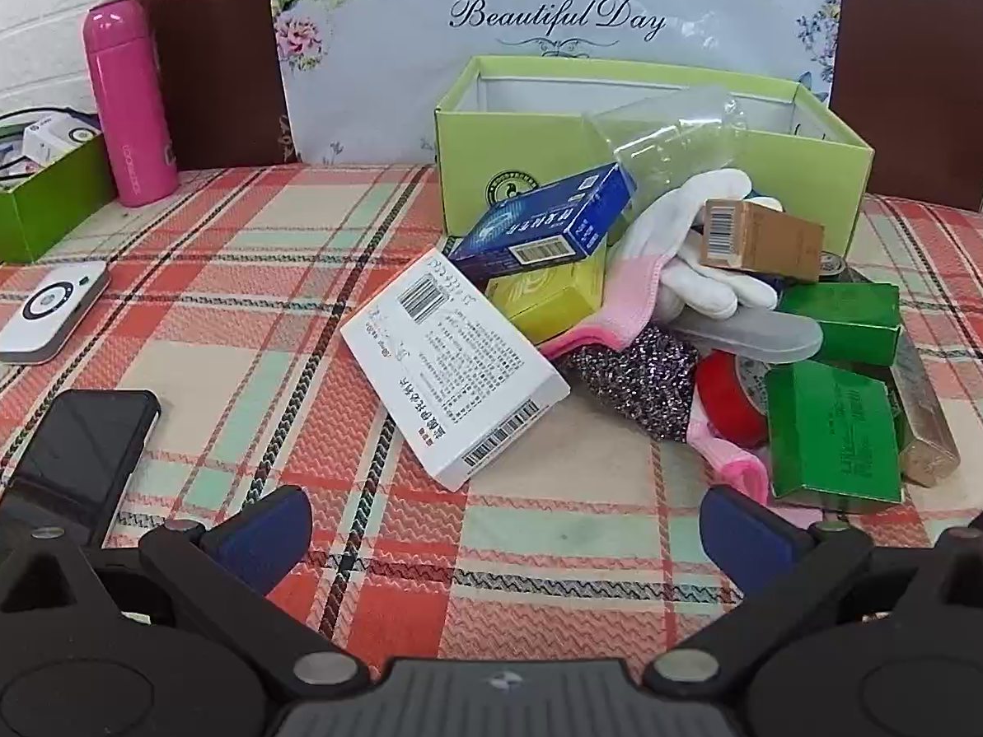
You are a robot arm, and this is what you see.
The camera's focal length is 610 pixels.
Tell which is farther away: the white carton located at (454, 360) or the small green box located at (2, 203).

The small green box is further away.

Tell which is farther away: the open light-green box located at (479, 147) or the blue carton located at (545, 228).

The open light-green box is further away.

Tell which is farther away: the white glove or the pink flask.

The pink flask is further away.

Camera-to-black phone range?

244 mm.

Find the true width of the white carton located at (454, 360).

Probably around 66 mm.

